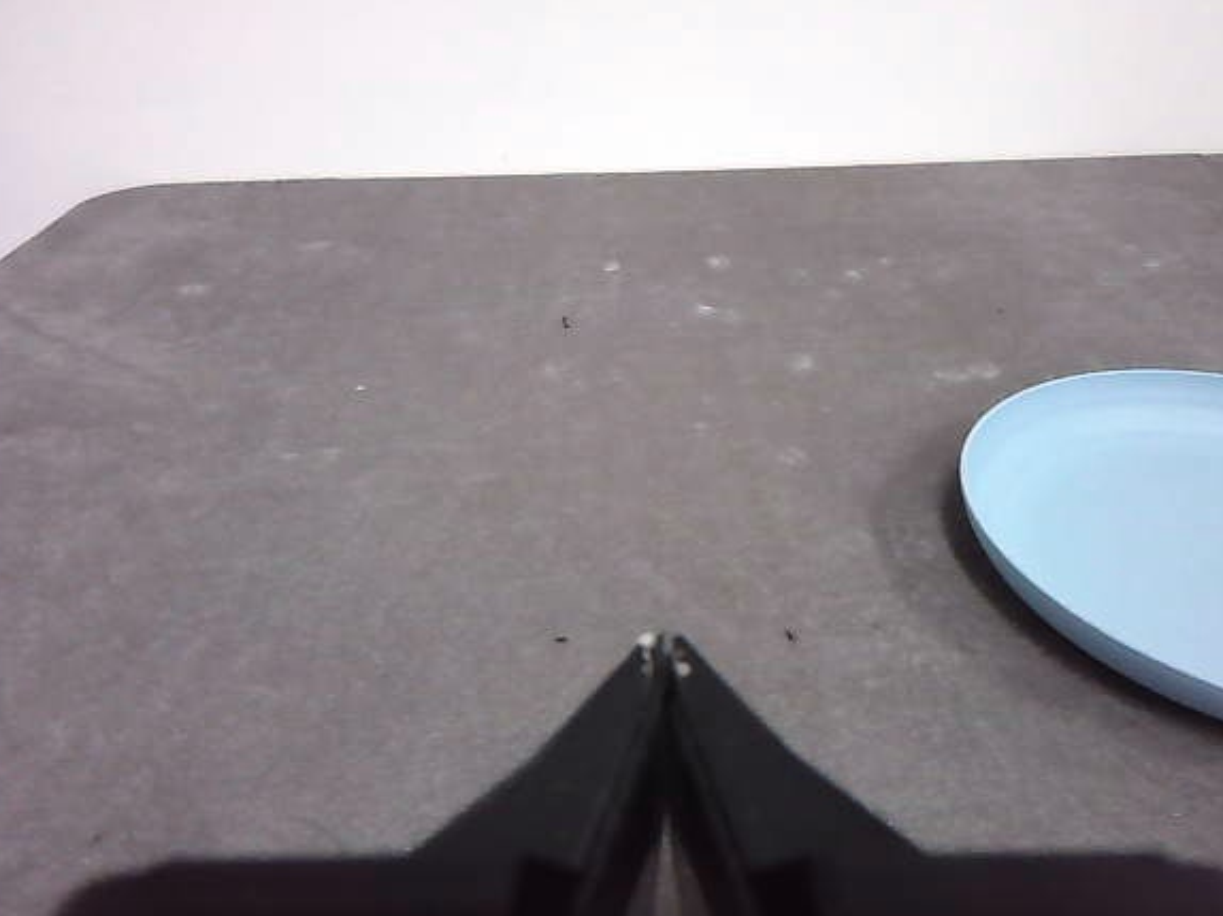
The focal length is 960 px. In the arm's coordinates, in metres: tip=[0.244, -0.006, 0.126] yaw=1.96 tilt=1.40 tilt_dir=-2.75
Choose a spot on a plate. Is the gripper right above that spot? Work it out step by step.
Plate: pixel (1158, 525)
Going straight down, the gripper lands: below the image
Gap right in the image: about 0.177 m
Gap up in the image: about 0.203 m
Image right, in the arm's axes = (cos(yaw), sin(yaw)) = (cos(1.96), sin(1.96)) = (-0.379, 0.925)
Image up, in the arm's axes = (-sin(yaw), cos(yaw)) = (-0.925, -0.379)
Move = gap right * image right + gap up * image up = 0.177 * (-0.379, 0.925) + 0.203 * (-0.925, -0.379) = (-0.255, 0.087) m
New position = tip + move = (0.244, -0.006) + (-0.255, 0.087) = (-0.011, 0.081) m
Length of the move = sqrt((-0.255)^2 + 0.087^2) = 0.269 m
Lined up (within 0.02 m)? 0.269 >= 0.02, so no
